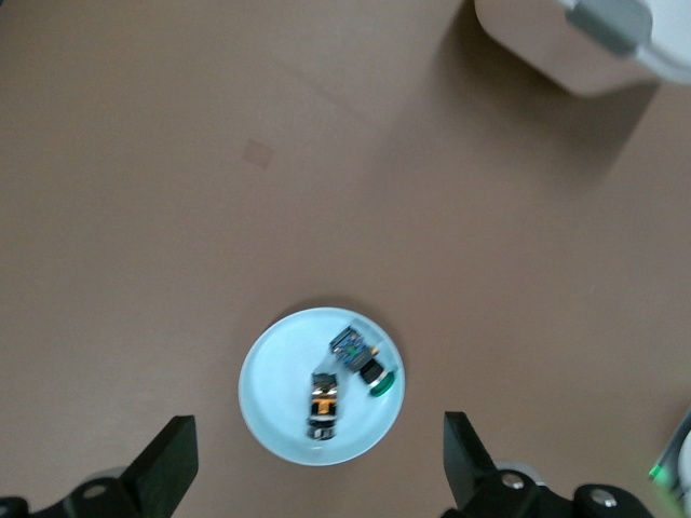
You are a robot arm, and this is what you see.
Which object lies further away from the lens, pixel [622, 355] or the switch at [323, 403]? pixel [622, 355]
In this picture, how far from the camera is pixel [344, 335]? approximately 46 centimetres
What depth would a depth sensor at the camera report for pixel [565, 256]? approximately 50 centimetres
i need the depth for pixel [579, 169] approximately 49 centimetres
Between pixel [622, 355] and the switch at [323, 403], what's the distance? approximately 38 centimetres
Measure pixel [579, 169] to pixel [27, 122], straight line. approximately 61 centimetres
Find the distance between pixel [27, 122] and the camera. approximately 42 centimetres
